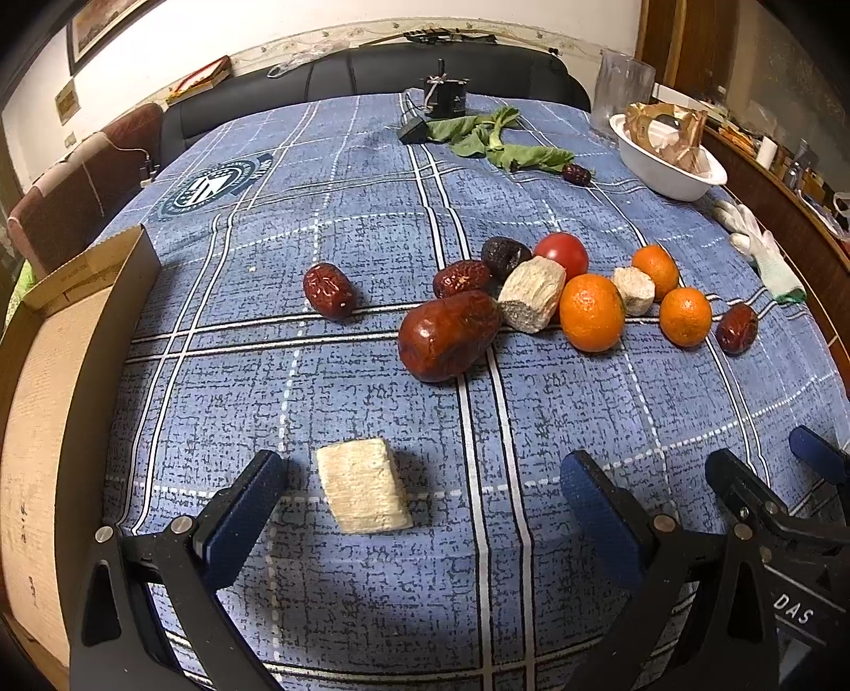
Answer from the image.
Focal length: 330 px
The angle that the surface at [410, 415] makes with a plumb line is 90°.
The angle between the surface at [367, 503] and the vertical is 69°.
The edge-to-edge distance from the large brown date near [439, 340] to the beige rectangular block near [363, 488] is 3.3 cm.
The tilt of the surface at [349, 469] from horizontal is 5°.
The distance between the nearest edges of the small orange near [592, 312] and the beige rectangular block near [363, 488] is 8.8 cm.
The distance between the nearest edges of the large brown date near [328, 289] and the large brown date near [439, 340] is 3.3 cm.
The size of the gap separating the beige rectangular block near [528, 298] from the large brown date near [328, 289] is 6.4 cm.
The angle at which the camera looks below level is 54°.
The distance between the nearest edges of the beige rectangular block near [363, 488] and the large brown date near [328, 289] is 6.9 cm.
